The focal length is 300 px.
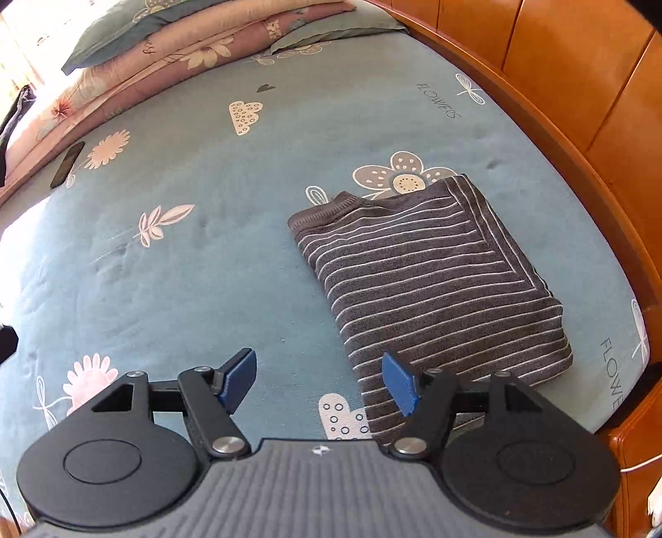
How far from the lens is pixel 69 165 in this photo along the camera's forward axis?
59.9cm

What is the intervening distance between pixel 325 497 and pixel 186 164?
58.6 centimetres

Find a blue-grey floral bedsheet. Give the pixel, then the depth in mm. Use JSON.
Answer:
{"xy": [198, 265], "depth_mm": 418}

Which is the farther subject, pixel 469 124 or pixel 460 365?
pixel 469 124

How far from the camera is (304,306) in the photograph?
14.72 inches

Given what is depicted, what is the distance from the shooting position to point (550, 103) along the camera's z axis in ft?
1.236

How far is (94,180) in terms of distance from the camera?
0.543 metres

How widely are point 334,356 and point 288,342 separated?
2.25 inches

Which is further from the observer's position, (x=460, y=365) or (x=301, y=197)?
(x=301, y=197)

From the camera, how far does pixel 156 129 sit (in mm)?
585

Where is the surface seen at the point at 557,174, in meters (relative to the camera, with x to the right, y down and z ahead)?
(0.437, -0.201, 0.417)

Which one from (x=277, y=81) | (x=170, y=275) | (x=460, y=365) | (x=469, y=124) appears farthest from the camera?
(x=277, y=81)

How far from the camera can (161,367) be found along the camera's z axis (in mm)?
361

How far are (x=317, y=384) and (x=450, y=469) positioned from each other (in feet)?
0.980

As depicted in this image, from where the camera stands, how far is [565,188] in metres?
0.403

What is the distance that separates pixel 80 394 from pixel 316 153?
55.2 centimetres

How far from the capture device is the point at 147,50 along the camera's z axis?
0.552 m

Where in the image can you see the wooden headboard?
(579, 103)

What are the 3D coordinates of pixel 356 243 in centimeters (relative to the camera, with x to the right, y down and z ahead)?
(4.4, -4.8, 36.6)
